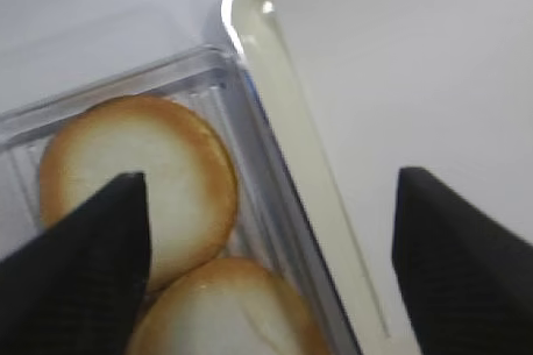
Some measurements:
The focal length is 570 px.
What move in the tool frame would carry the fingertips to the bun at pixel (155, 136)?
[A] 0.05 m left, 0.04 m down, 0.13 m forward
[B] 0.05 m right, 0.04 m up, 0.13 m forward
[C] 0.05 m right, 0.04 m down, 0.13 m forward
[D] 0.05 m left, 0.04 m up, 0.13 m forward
[A]
